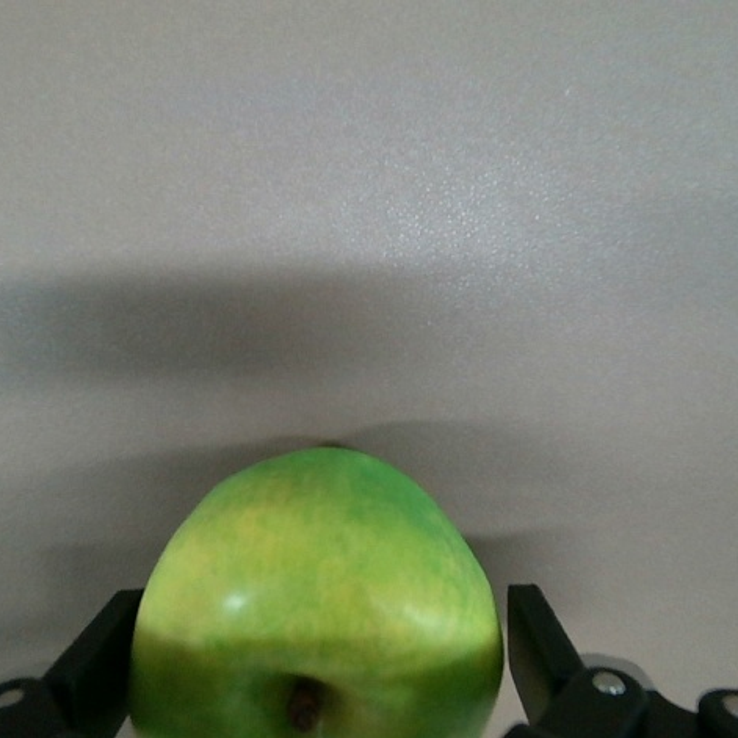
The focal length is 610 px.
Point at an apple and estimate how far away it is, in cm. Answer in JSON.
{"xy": [320, 615], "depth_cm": 11.0}
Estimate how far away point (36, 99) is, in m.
0.151
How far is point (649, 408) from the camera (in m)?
0.176
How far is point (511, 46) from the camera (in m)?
0.156
